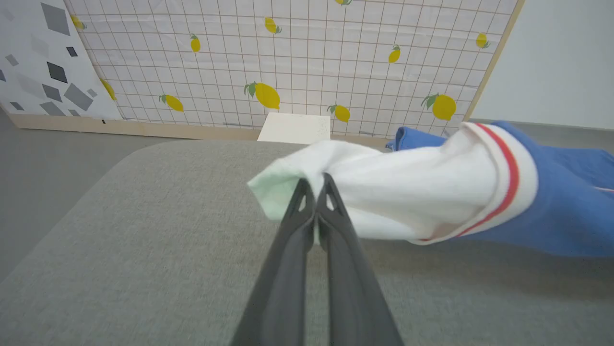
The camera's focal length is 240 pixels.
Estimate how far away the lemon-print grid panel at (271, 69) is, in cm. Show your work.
Physical size ≈ 117.4 cm
Edges: (96, 69), (488, 69)
Size in pixels = 488 - 96 = 392 px
Depth = focal length × physical size / size in pixels = 240 × 117.4 / 392 = 71.9 cm
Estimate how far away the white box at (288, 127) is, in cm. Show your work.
Physical size ≈ 20.6 cm
Edges: (262, 126), (330, 131)
Size in pixels = √((330 - 262)² + (131 - 126)²) = 68 px
Depth = focal length × physical size / size in pixels = 240 × 20.6 / 68 = 72.7 cm
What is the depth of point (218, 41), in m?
0.649
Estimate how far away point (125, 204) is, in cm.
23.6
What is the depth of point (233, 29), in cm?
62.6
